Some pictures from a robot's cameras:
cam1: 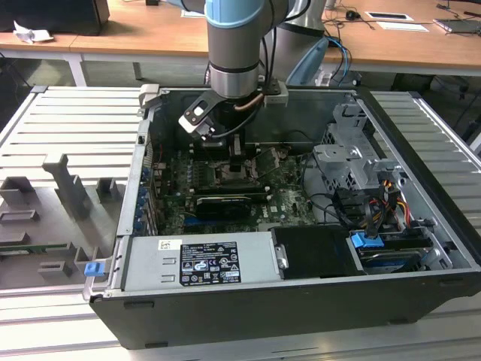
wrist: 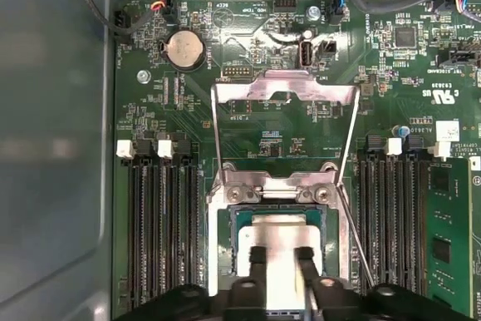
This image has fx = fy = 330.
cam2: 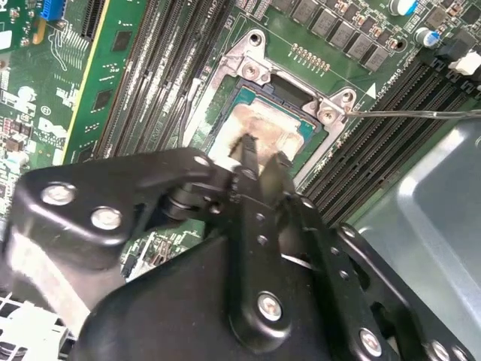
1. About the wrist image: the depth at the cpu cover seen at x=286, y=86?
It's about 13 centimeters away.
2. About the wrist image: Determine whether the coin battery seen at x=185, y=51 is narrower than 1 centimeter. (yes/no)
No.
